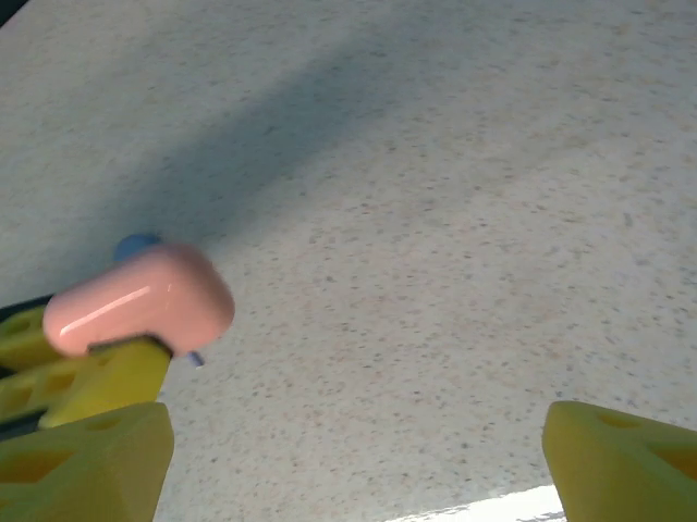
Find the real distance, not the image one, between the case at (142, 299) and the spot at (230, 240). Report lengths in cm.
20.8 centimetres
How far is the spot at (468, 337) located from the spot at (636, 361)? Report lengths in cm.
9.3 centimetres
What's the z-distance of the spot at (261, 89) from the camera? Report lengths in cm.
34.0 centimetres
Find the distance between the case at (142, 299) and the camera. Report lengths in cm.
14.3 centimetres
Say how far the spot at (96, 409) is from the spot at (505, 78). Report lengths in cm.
28.0 centimetres
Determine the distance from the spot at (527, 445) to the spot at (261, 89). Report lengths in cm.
31.9 centimetres
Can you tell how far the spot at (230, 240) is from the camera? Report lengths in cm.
34.7 centimetres
